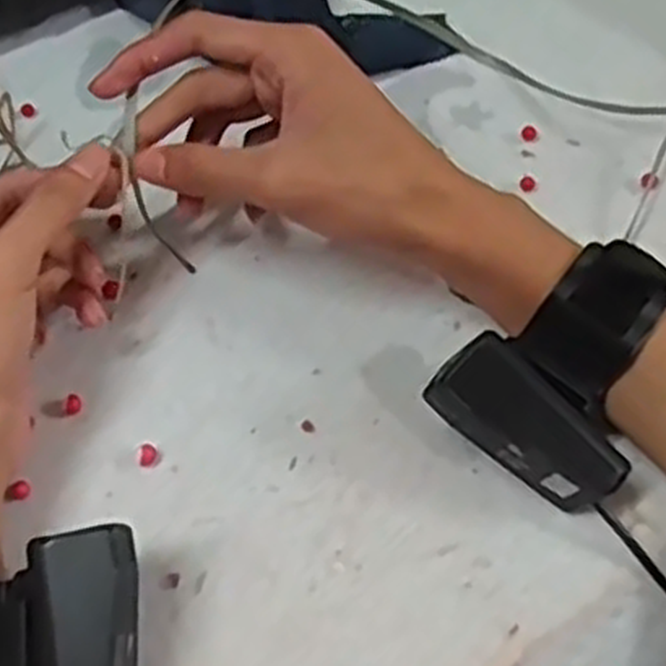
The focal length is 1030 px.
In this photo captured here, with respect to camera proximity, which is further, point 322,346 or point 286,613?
point 322,346

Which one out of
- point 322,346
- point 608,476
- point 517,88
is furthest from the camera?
point 517,88

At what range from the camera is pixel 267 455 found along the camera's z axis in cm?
40.4

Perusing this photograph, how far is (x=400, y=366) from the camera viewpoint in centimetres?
42.4

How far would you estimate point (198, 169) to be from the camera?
0.381 metres

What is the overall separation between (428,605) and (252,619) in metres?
0.063

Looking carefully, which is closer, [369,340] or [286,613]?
[286,613]

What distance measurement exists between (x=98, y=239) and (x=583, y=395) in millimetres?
213

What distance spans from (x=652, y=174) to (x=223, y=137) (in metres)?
0.190

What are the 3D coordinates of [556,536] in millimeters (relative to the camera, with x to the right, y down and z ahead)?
(81, 74, 390)

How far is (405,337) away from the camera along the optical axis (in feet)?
1.412

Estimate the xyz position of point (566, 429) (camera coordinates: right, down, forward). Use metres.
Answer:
(0.081, 0.033, 0.369)

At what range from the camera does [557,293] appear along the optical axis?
0.380 meters

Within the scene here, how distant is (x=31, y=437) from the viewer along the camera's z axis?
40.1 centimetres

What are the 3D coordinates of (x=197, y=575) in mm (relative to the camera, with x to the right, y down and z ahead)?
(-50, 89, 379)

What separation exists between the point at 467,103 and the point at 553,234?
0.399 ft

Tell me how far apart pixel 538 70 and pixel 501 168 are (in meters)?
0.066

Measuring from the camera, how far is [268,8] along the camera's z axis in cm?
50.6

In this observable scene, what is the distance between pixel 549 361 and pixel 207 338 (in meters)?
0.140

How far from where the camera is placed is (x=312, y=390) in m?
0.419

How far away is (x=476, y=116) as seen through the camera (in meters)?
0.489

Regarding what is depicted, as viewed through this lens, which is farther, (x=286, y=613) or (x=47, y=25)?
(x=47, y=25)

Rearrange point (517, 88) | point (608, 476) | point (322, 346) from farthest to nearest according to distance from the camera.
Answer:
point (517, 88)
point (322, 346)
point (608, 476)
